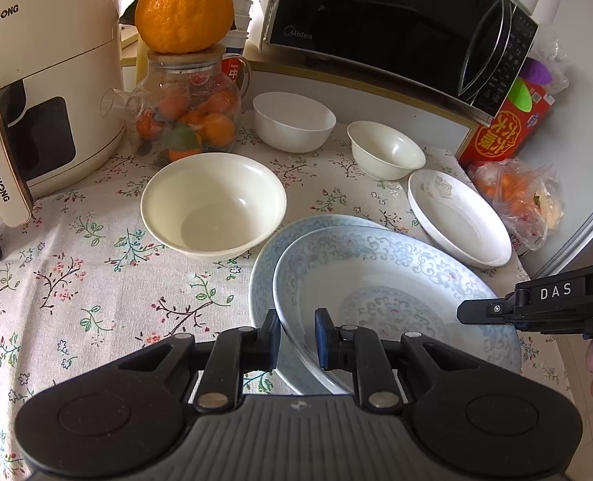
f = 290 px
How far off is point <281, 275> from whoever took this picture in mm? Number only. 163
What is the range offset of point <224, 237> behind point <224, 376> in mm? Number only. 173
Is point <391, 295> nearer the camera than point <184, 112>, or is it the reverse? point <391, 295>
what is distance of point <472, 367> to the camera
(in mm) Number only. 69
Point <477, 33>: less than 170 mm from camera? No.
